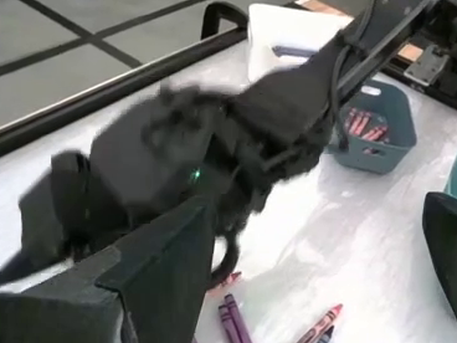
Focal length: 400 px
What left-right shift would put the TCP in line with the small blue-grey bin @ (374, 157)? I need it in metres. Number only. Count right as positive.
0.110
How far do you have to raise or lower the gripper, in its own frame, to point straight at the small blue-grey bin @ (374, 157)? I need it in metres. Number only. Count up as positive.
-0.146
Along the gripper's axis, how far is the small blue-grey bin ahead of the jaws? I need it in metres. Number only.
0.402
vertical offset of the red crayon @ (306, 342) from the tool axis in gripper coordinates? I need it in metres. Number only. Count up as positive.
-0.237
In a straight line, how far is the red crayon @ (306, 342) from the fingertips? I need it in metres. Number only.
0.298
